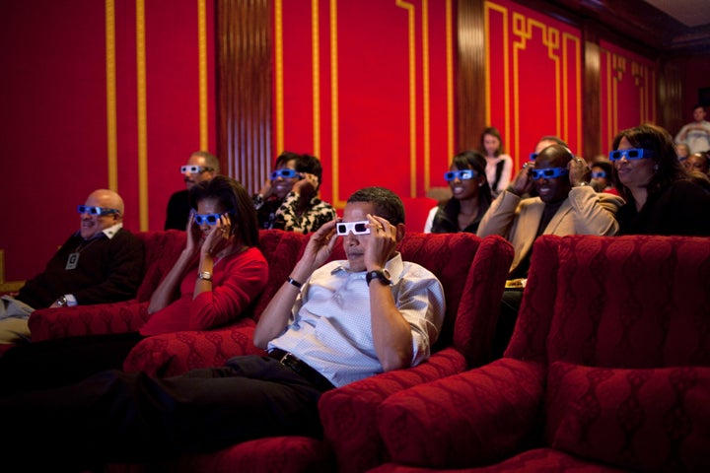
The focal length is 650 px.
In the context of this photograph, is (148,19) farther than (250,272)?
Yes

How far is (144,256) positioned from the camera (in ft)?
10.3

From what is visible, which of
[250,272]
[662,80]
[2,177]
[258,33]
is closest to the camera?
[250,272]

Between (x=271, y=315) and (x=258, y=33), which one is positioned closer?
(x=271, y=315)

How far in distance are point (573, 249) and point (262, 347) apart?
0.94m

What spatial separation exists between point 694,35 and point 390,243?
401 inches

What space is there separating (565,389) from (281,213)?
86.8 inches

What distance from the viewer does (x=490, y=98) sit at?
6.89 meters

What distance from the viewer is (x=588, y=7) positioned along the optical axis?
26.2 feet

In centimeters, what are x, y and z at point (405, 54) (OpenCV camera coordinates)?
(46, -163, 580)

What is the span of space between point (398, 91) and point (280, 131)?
1.48 metres

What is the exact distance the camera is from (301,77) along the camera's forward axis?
4.86m

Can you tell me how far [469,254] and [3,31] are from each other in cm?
292

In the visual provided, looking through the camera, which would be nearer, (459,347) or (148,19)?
(459,347)

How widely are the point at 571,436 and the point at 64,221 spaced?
3218 mm

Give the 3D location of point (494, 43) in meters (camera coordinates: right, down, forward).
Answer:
(1.49, -2.06, 6.89)

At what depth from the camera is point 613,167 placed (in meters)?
2.62

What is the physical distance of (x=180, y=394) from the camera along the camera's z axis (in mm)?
1506

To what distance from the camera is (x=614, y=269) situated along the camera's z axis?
159 centimetres

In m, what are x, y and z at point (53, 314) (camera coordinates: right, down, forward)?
(-1.19, 0.31, 2.55)

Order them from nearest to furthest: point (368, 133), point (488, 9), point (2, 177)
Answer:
1. point (2, 177)
2. point (368, 133)
3. point (488, 9)

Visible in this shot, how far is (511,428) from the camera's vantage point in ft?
4.75

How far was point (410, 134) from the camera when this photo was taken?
19.5 feet
